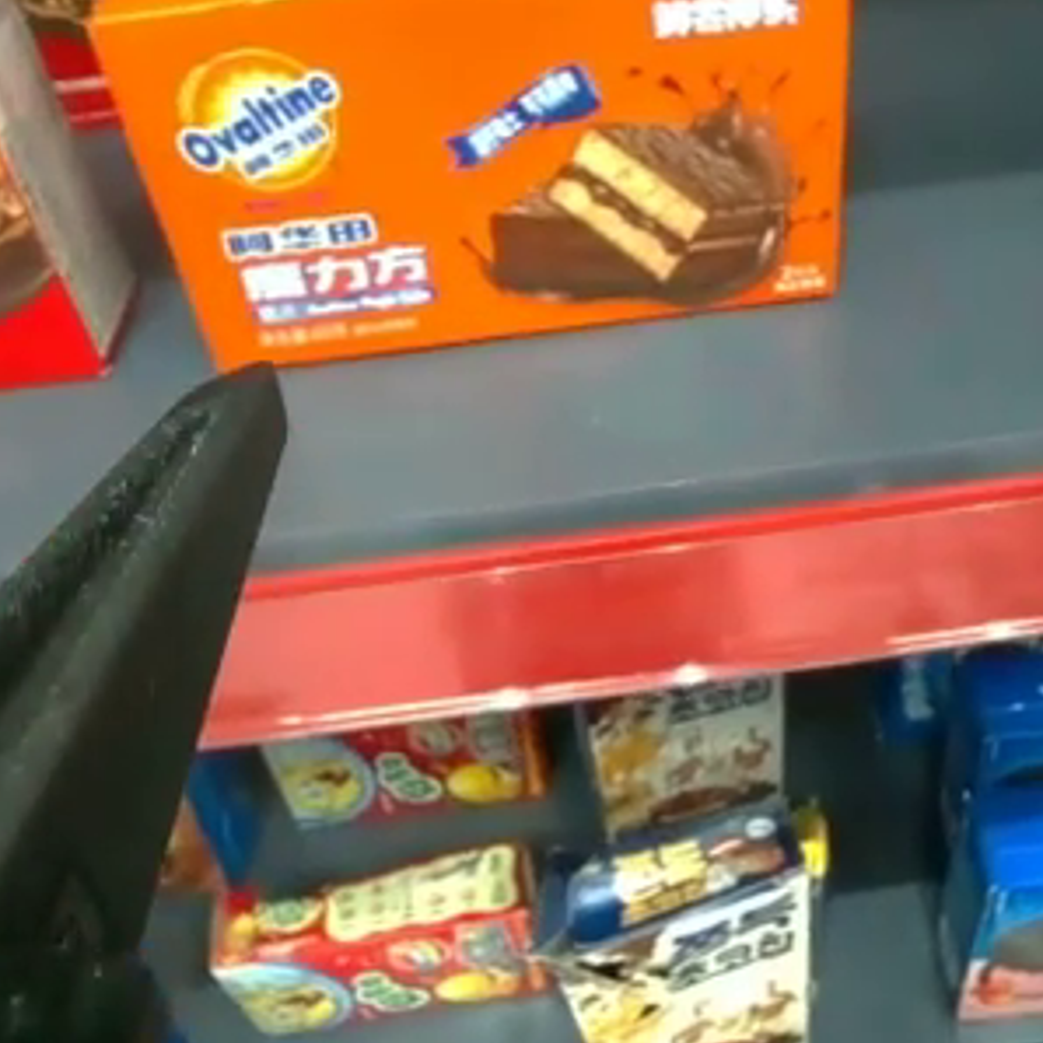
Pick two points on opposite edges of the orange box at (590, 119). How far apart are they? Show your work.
Real size ≈ 17.1 cm
Opposite edges: (140, 171), (846, 90)
Size in the image = √((846 - 140)² + (171 - 90)²) = 711 px
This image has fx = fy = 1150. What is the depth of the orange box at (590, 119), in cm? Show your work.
Distance from the camera = focal length · real size / size in the image = 1150 · 17.1 / 711 = 27.7 cm
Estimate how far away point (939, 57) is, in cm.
43.6
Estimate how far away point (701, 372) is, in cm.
30.3
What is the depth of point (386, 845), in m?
0.618
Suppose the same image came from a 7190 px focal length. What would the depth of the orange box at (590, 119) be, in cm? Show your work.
Distance from the camera = focal length · real size / size in the image = 7190 · 17.1 / 711 = 172.9 cm
